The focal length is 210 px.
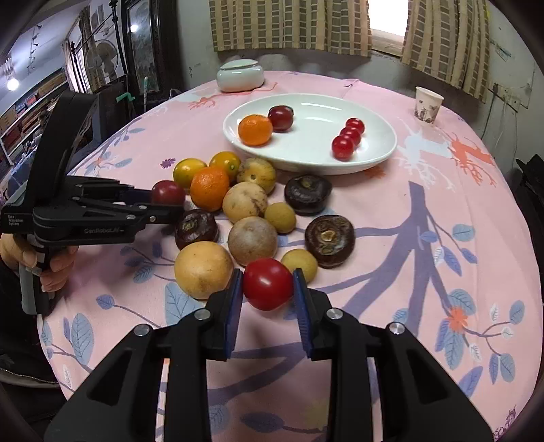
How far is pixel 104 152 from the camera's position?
1.128 ft

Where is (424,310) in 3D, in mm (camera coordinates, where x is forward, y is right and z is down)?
(126, 129, 73)

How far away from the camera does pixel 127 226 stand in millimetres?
124

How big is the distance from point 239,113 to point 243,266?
267mm

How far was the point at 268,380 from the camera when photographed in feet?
0.36

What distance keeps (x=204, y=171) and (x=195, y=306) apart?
0.13 metres

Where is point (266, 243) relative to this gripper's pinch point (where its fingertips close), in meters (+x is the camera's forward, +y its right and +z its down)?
(0.026, -0.004, -0.021)

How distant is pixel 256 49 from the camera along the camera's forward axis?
938mm

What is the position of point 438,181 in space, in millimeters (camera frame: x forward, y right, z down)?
(222, 240, -58)

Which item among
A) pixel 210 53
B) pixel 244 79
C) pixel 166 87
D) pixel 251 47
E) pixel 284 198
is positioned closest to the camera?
pixel 284 198

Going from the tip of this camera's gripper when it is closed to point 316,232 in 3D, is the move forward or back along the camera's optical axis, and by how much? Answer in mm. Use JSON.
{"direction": "forward", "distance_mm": 35}

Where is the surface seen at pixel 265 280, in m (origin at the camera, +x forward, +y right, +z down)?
(0.109, -0.002, 0.031)

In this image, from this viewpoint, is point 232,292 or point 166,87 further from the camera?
point 166,87

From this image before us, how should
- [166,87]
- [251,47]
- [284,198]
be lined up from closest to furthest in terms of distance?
1. [284,198]
2. [251,47]
3. [166,87]

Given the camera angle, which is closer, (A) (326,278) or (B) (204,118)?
(A) (326,278)

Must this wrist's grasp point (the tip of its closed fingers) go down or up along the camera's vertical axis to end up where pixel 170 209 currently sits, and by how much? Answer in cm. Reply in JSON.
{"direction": "up", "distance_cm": 4.7}

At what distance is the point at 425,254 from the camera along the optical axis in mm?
160

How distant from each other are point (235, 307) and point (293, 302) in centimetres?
6.9

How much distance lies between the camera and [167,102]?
480 mm

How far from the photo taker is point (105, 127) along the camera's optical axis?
1315mm

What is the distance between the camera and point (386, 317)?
0.13 meters

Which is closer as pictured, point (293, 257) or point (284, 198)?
point (293, 257)

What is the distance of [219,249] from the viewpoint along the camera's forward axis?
0.496 ft

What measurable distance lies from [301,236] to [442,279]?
0.484 ft

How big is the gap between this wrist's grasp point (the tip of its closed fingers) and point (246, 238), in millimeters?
39

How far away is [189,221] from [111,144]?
394 millimetres

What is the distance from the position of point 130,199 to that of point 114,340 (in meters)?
0.14
